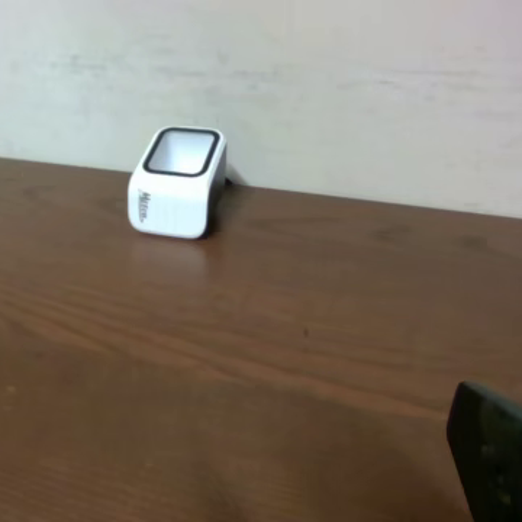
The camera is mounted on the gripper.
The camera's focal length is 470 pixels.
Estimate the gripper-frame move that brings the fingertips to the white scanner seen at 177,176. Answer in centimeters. 3.1 centimeters to the left, 5.2 centimeters down, 40.3 centimeters forward
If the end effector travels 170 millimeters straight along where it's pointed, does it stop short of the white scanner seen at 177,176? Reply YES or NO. YES
